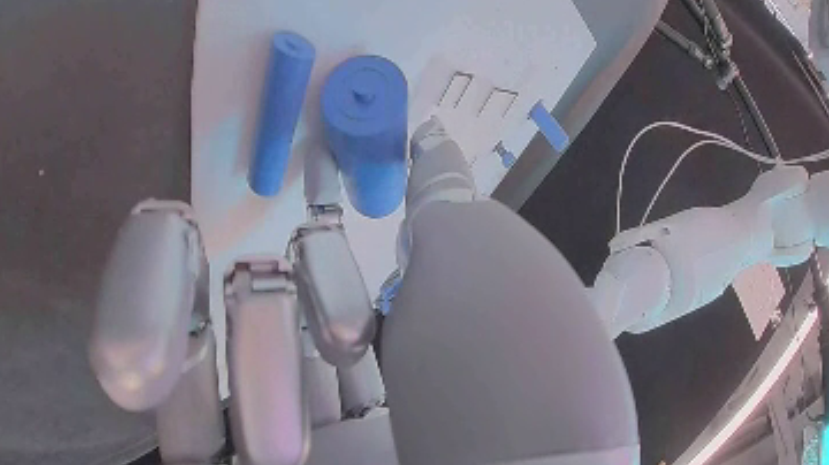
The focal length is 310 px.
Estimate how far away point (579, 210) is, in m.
0.700
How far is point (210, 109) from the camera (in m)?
0.088
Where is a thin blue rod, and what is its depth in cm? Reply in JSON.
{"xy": [279, 109], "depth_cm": 9.1}
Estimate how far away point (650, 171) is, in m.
0.579
